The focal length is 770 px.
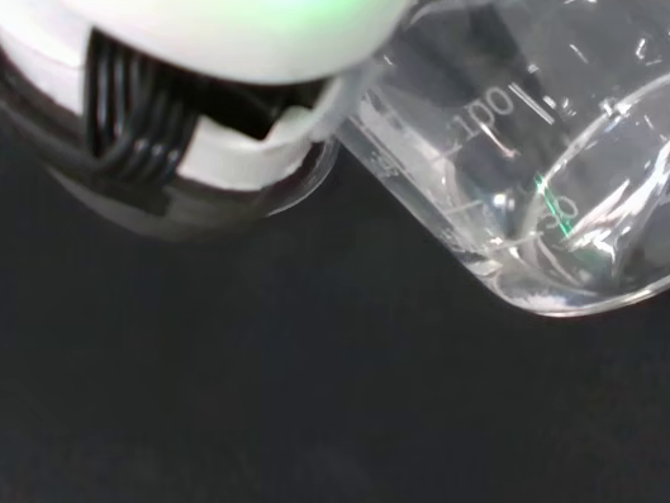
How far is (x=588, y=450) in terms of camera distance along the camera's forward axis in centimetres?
22.1

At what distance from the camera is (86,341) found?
24.7 cm

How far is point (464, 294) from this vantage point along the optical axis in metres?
0.24

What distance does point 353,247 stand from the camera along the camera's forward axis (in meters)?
0.25

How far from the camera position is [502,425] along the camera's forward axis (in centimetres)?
22.6

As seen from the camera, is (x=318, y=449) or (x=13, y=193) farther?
(x=13, y=193)

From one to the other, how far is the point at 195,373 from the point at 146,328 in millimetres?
22

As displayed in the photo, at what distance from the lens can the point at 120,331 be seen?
0.810 ft

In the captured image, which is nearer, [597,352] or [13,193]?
[597,352]

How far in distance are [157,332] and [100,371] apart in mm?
21

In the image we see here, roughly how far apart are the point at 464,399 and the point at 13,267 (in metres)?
0.15

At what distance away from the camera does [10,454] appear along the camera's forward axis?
0.24 m

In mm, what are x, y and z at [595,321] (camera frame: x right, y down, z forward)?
(78, 21, 233)

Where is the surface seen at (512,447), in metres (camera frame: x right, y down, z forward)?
(0.051, 0.057, 0.224)

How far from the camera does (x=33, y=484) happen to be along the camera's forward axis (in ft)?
0.77

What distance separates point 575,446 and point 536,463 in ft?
0.04
